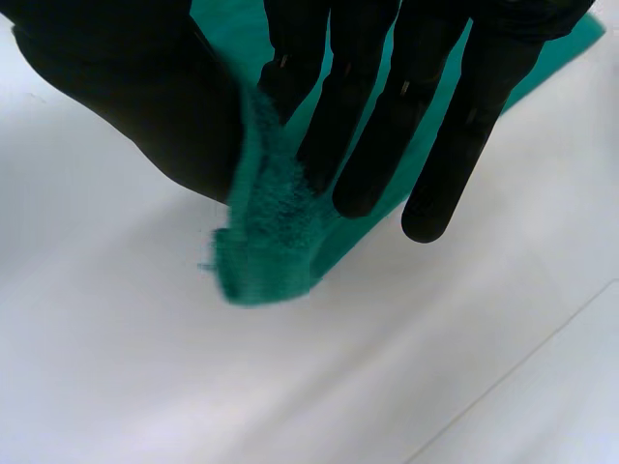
Check whether the distance from the camera to pixel (428, 389) is below 12 in. Yes or no?
yes
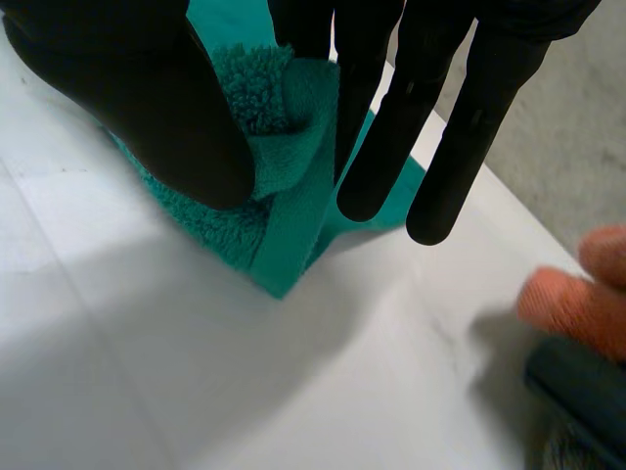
Check whether the distance from the camera to pixel (430, 269) is below 5.9 in. Yes or no?
no
